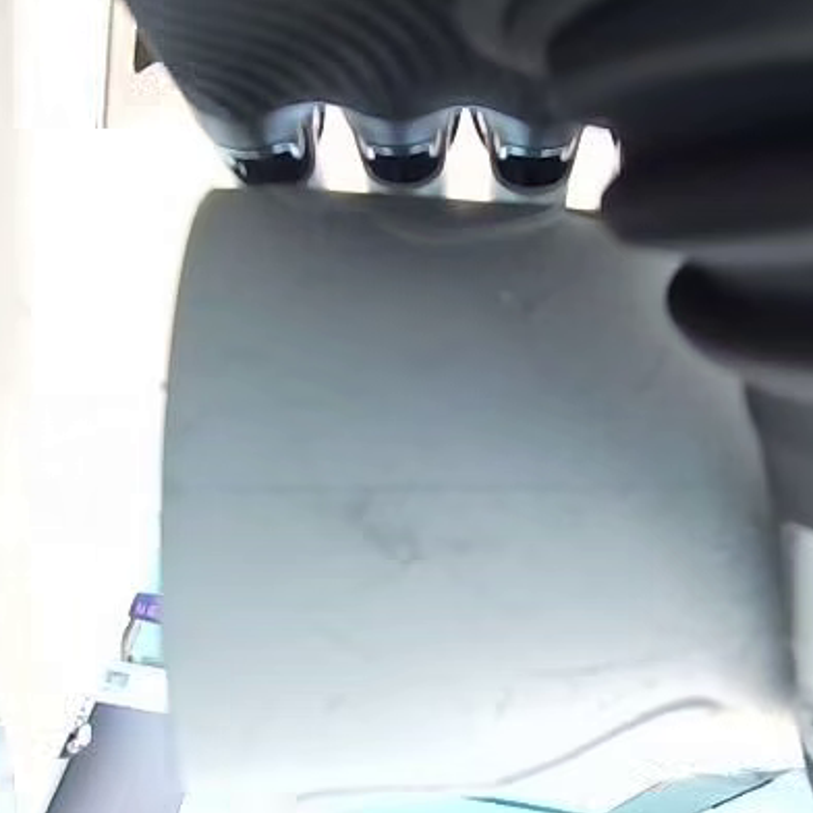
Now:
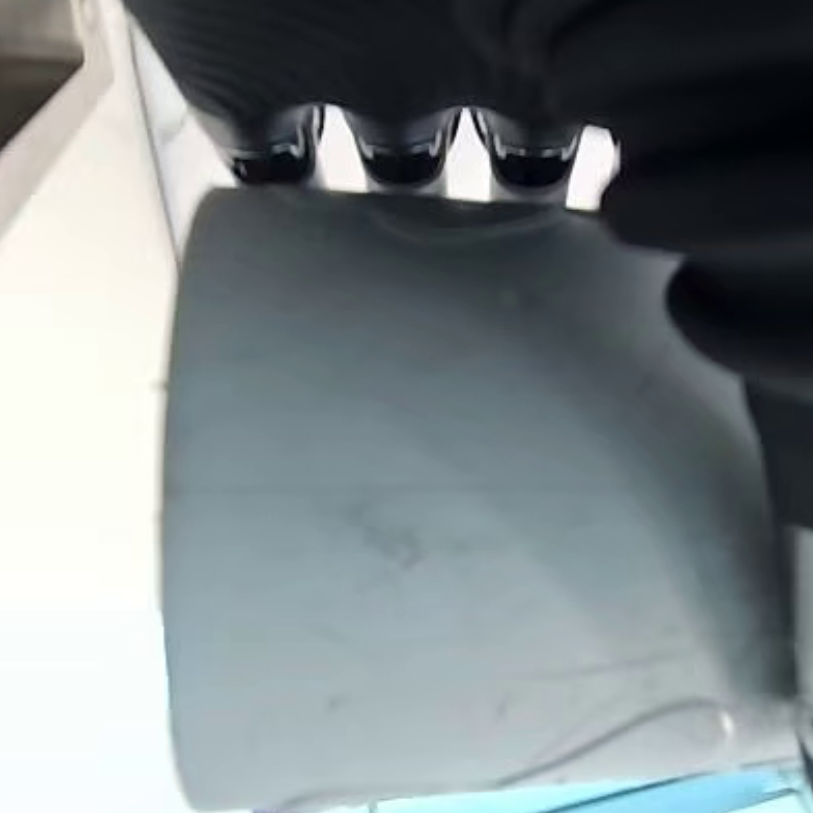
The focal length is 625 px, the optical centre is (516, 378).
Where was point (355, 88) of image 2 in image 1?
on the gripper
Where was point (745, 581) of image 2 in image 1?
moved
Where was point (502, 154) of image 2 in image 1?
on the gripper
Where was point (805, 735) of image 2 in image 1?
on the gripper
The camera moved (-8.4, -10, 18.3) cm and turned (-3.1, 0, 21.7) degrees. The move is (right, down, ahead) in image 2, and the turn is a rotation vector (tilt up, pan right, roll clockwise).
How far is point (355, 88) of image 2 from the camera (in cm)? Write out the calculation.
In image 1: it moves with the camera, so can't triangulate
Depth by eye: about 8.0 cm
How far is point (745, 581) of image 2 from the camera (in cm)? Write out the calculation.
In image 1: it moved, so can't triangulate
Depth by eye: about 8.2 cm
